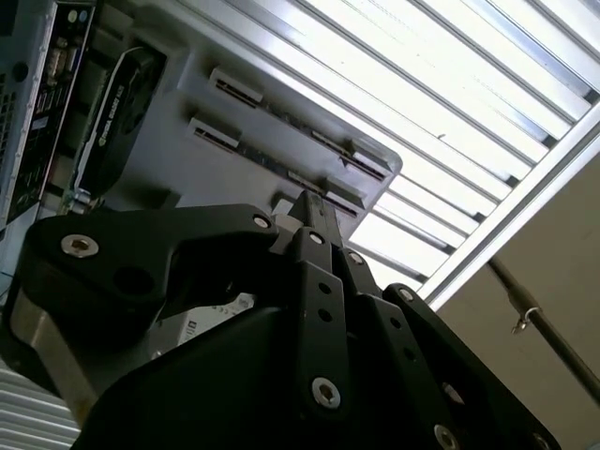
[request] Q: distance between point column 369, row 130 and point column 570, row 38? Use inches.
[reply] 5.9 in.
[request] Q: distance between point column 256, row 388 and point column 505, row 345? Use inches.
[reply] 68.9 in.
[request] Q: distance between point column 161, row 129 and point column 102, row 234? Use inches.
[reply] 8.7 in.
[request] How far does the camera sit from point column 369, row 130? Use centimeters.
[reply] 28.6 cm.
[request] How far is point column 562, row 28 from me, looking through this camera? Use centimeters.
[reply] 25.4 cm.
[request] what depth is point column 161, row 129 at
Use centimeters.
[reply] 27.4 cm.
